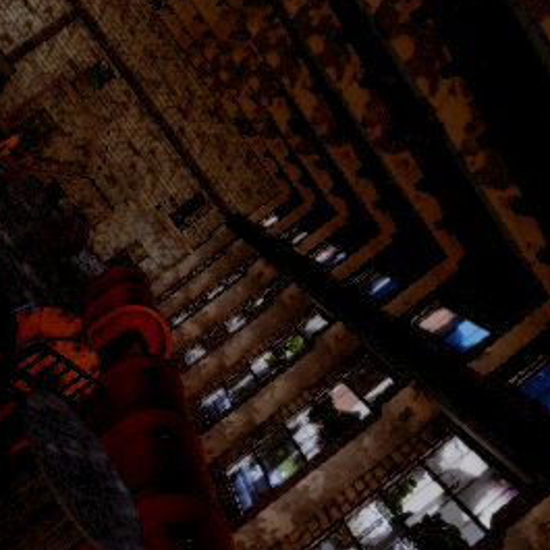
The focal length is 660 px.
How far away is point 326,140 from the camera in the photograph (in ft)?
75.3

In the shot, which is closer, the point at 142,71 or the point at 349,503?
the point at 349,503

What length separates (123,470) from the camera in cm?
1149

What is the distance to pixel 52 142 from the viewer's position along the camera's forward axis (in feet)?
109

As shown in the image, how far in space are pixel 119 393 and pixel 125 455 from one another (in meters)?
2.72

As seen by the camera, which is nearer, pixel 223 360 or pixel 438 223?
pixel 438 223

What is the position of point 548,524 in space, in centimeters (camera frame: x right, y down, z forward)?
(415, 372, 1131)

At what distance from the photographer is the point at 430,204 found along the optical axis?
1954cm

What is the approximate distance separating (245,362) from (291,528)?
8500 mm

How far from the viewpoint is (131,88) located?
110 feet

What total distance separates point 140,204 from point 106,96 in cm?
603

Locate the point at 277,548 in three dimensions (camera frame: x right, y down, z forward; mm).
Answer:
(-37, 5762, 15268)

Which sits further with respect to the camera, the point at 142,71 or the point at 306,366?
the point at 142,71

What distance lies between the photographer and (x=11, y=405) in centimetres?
559

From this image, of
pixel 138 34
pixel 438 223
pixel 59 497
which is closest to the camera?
pixel 59 497

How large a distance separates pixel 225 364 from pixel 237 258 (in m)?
9.48

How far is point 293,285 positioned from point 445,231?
20.8 feet

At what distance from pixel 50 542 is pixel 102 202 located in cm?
2801

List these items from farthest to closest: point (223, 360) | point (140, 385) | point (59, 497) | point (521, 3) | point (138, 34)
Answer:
point (138, 34)
point (223, 360)
point (140, 385)
point (521, 3)
point (59, 497)

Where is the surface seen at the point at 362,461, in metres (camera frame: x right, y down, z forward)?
(1.84, 3.98, 15.53)

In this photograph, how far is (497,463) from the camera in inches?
539

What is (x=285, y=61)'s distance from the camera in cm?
2193

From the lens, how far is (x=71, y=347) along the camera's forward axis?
11.0 meters
